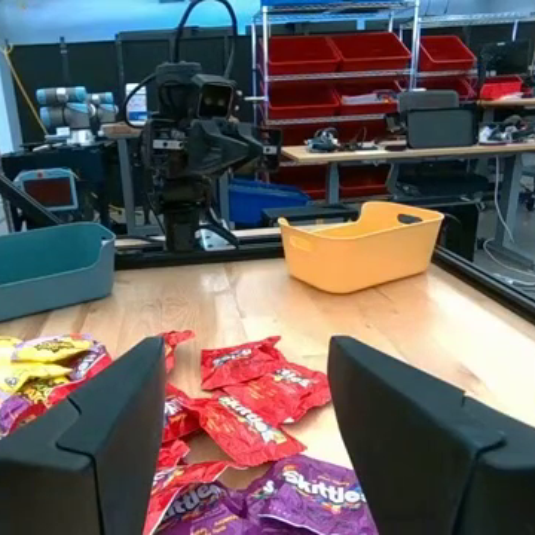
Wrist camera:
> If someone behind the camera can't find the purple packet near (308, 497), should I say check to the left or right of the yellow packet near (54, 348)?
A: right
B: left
A
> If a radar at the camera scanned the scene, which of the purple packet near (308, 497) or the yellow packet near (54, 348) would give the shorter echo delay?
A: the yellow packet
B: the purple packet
B
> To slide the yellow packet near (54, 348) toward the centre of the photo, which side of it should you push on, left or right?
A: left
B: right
A
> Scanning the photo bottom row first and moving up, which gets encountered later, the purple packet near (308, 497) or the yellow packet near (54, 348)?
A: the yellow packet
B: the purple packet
A
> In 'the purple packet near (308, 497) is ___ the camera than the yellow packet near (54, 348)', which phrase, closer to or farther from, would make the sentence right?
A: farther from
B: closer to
B
